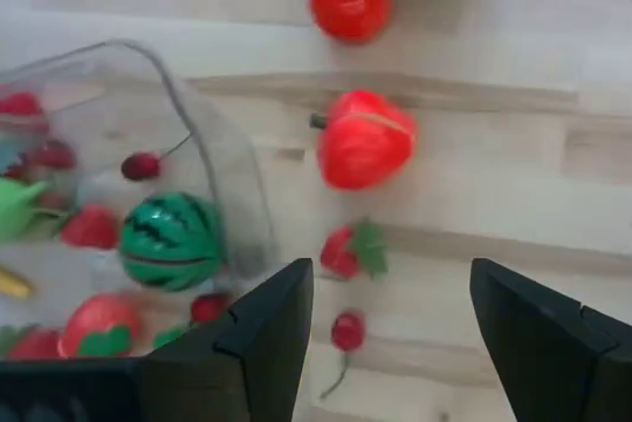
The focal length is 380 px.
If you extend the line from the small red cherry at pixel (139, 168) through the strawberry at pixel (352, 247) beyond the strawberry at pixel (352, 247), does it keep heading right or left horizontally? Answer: right
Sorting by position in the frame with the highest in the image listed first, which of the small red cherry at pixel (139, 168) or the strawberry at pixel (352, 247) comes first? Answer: the small red cherry
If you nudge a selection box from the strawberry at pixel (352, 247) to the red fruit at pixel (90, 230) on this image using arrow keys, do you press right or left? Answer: left
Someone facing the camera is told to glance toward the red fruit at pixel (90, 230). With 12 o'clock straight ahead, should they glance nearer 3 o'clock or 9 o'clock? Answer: 3 o'clock
